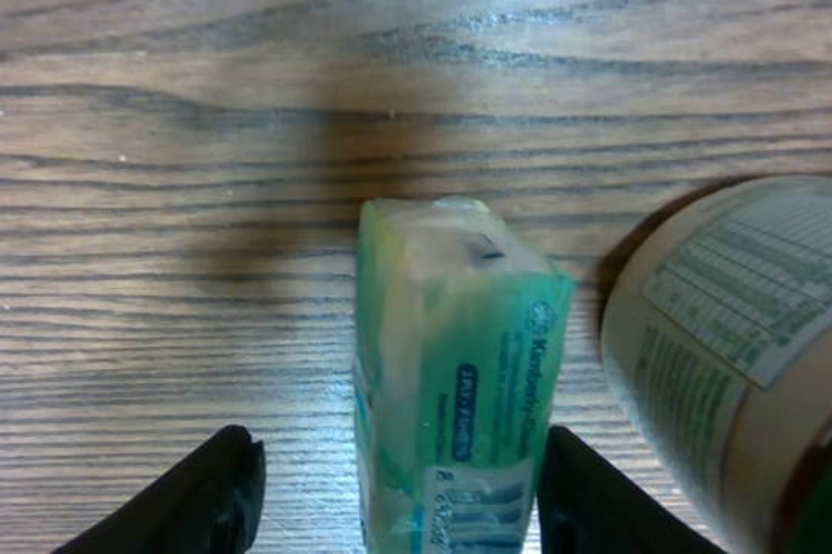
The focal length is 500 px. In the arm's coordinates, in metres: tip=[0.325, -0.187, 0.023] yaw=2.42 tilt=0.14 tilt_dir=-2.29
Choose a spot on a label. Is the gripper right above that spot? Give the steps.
Label: pixel (763, 277)
Spot straight below the gripper: (379, 454)
Gap right in the picture ≈ 0.058 m
Gap up in the picture ≈ 0.038 m
Picture right, in the arm's axes = (cos(yaw), sin(yaw)) = (cos(2.42), sin(2.42)) = (-0.751, 0.661)
Picture up, in the arm's axes = (-sin(yaw), cos(yaw)) = (-0.661, -0.751)
Move = gap right × picture right + gap up × picture up = 0.058 × (-0.751, 0.661) + 0.038 × (-0.661, -0.751) = (-0.069, 0.010) m
Target = tip + move = (0.325, -0.187) + (-0.069, 0.010) = (0.256, -0.177) m
Length of the move = √((-0.069)² + 0.010²) = 0.070 m
Lined up (within 0.02 m)? 0.070 ≥ 0.02, so no
